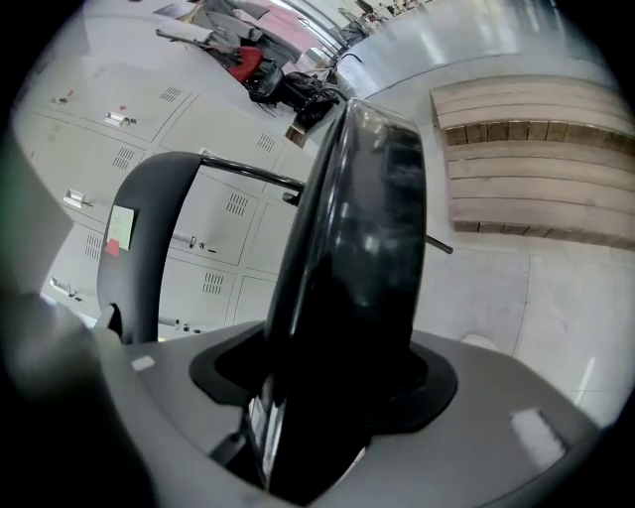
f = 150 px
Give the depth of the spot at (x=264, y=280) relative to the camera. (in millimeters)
581
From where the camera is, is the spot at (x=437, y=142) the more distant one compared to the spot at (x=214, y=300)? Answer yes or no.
Yes
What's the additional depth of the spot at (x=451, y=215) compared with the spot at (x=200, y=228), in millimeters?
79
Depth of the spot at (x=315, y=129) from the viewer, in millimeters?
999
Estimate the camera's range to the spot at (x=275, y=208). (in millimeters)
584
